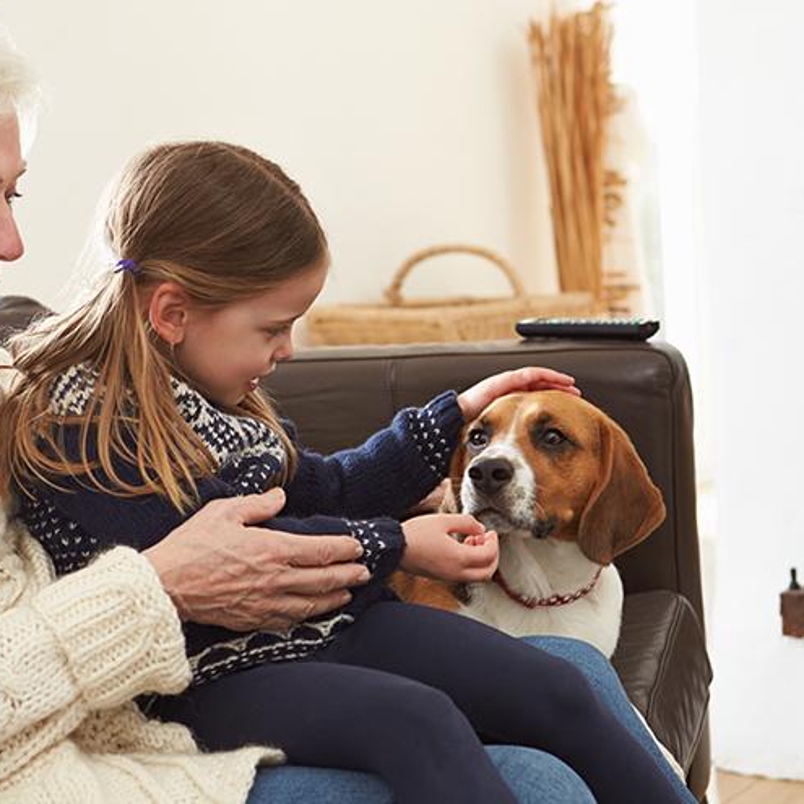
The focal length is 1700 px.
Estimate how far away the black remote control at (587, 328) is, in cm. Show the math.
Edge pixels: (514, 329), (659, 329)
Actual size across the line of sight ≈ 19.2 cm
Size in pixels = 659 - 514 = 145 px
Depth = focal length × actual size / size in pixels = 1700 × 19.2 / 145 = 225.1 cm
